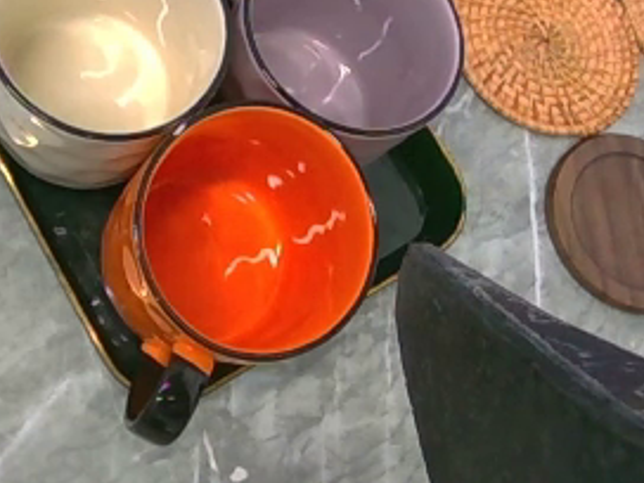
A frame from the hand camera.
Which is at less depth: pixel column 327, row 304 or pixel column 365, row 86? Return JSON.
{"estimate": "pixel column 327, row 304"}
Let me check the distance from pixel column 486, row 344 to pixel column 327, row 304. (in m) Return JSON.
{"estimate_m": 0.237}
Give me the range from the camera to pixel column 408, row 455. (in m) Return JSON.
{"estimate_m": 0.415}
